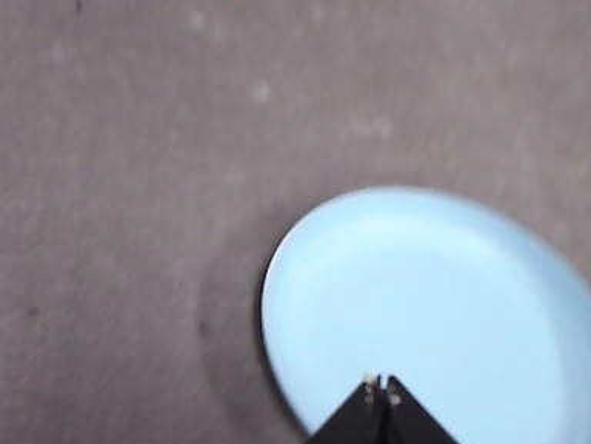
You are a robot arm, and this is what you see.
From the lens, the spot at pixel (383, 302) is about 14.8 in away.
Taking depth into account, the spot at pixel (347, 94) and the spot at pixel (367, 350) are 8.7 in apart.
The distance between the camera and the spot at pixel (367, 350) comes out to 13.9 in.
The depth of the spot at pixel (480, 259) is 16.3 in.
From where the picture was taken, the spot at pixel (377, 19) is about 23.5 in away.
The spot at pixel (105, 258) has a depth from the camera of 14.0 in.
The distance between the camera and the spot at pixel (413, 37) comes out to 23.4 in.
Taking depth into account, the spot at pixel (383, 302) and the spot at pixel (413, 37) are 11.8 in apart.
